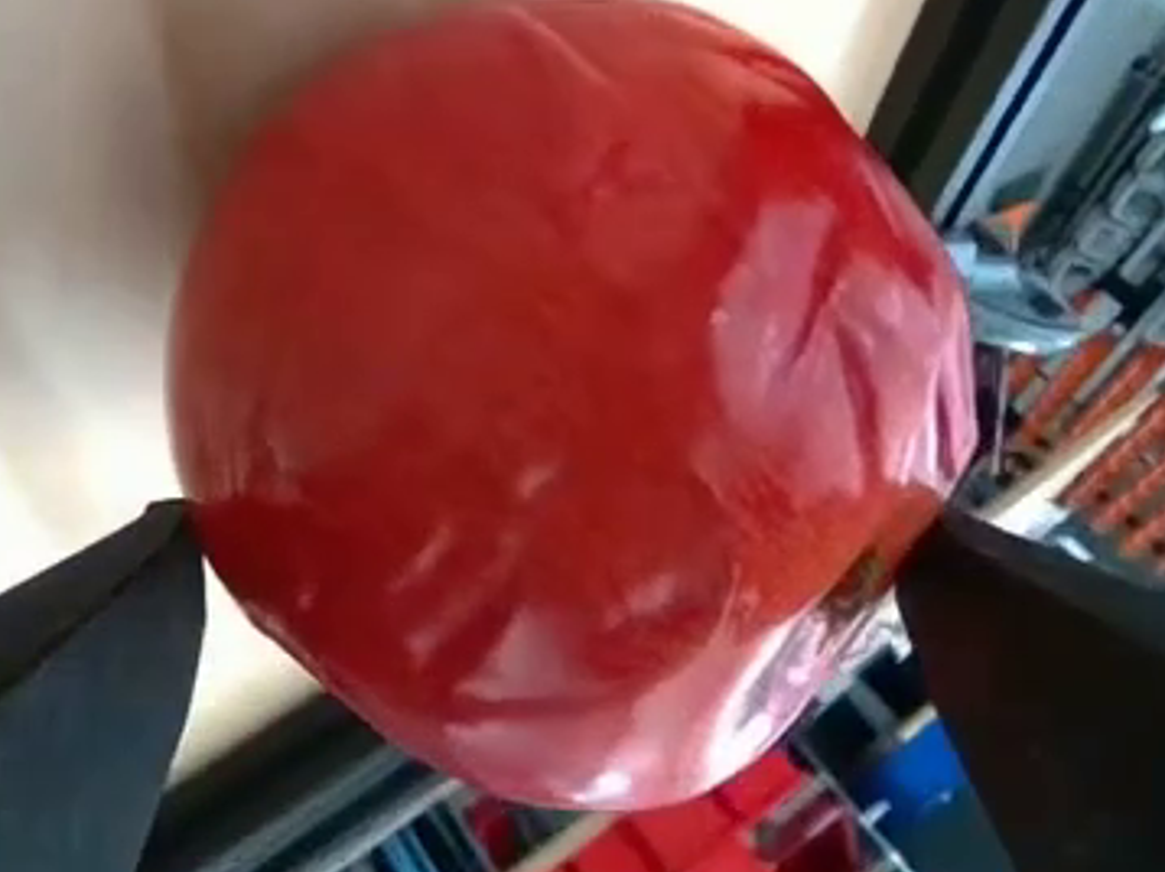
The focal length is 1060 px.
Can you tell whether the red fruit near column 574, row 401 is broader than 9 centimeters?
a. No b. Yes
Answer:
a. No
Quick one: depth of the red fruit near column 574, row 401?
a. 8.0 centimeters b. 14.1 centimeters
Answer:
a. 8.0 centimeters
